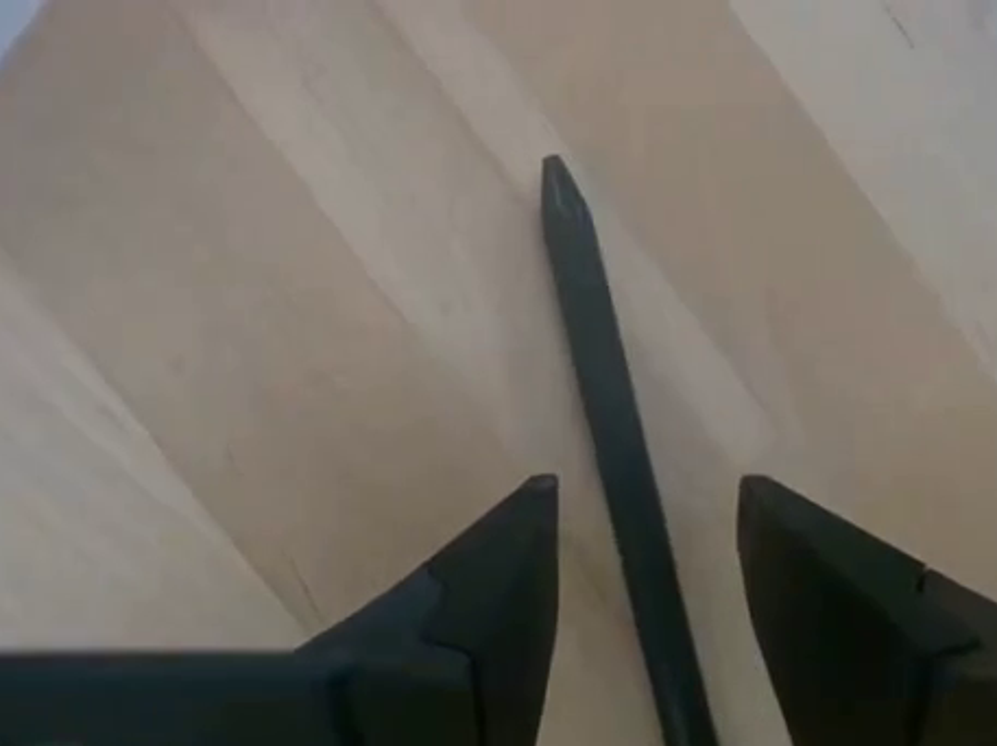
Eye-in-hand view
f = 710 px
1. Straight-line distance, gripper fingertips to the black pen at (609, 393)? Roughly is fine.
1 inch
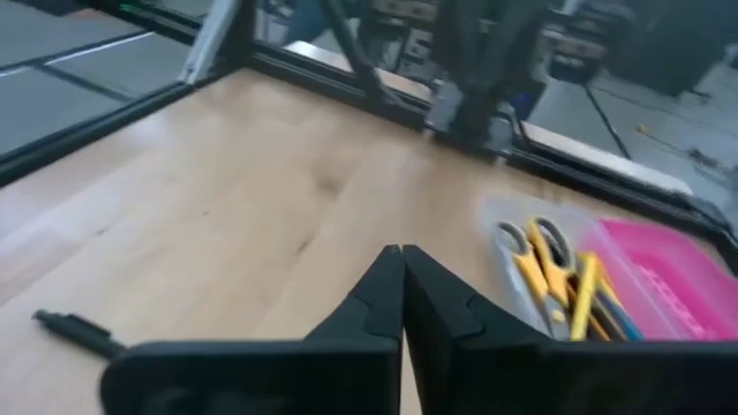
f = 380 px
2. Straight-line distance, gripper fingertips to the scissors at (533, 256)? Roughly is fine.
11 inches
